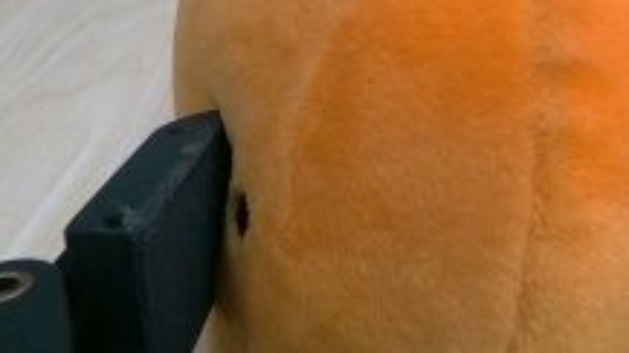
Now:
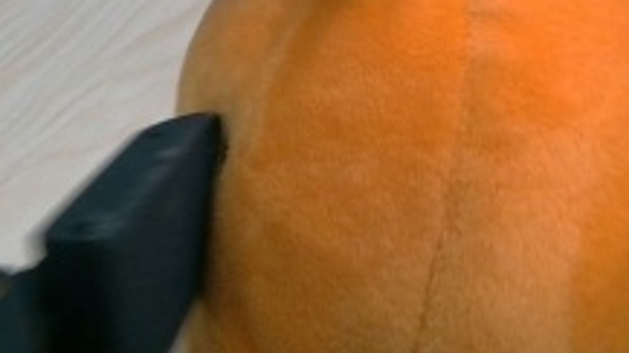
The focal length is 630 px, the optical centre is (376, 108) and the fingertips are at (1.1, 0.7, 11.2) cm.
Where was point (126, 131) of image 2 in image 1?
[118, 68]
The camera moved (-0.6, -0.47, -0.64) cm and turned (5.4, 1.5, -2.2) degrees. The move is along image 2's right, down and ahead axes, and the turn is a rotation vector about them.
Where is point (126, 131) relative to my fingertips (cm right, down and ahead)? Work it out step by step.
Same point in image 1: (118, 68)
Lens distortion: small
Corrected for the turn = (118, 68) rotated by (-5.4, -1.5, 2.2) degrees = (100, 117)
Shift in x = 100 - 126 = -26 px
Pixels from centre = 100 - 376 = -276 px
Depth = (focal length * move right - pixels from centre * move ahead) / shift = (630 * (-0.6) - (-276) * (-0.64)) / (-26) = (-378 - 176.64) / (-26) = -554.64 / (-26) = 21.3 cm
Right of the camera = (x - centre x) * depth / focal length = (126 - 376) * 21.3 / 630 = -8.5 cm
Down from the camera = (y - centre y) * depth / focal length = (131 - 108) * 21.3 / 630 = 0.8 cm
From the fingertips = (right, down, depth) - fingertips = (-8.5, 0.8, 21.3) - (1.1, 0.7, 11.2) = (-9.6, 0.1, 10.1) cm
Would the fingertips close on that exact spot? no
